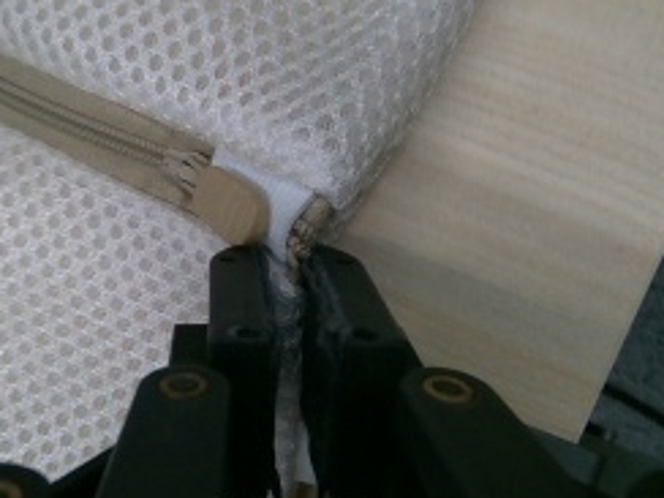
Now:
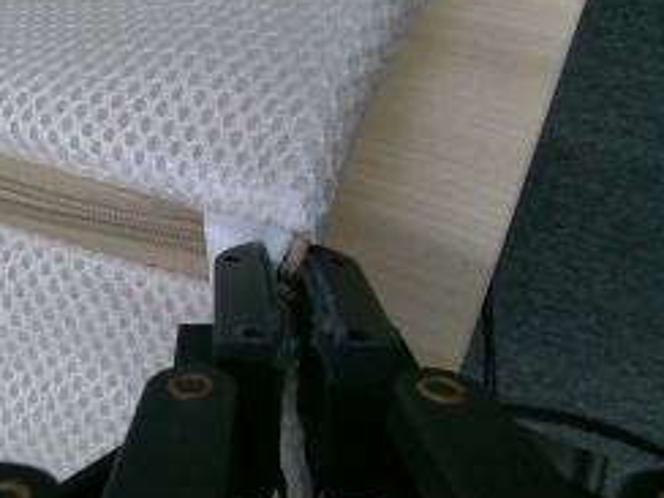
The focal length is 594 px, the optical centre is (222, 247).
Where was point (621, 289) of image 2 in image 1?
hidden
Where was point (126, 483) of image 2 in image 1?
on the gripper
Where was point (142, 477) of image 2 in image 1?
on the gripper
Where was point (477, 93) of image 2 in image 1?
[662, 5]
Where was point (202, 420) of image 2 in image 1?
on the gripper
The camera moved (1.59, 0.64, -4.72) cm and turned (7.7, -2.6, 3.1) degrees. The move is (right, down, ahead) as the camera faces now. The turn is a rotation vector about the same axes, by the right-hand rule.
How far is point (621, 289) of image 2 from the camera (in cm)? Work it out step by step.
In image 1: hidden, so can't triangulate
Estimated depth ≈ 75.0 cm
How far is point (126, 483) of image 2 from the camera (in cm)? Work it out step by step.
In image 1: it moves with the camera, so can't triangulate
Estimated depth ≈ 5.5 cm
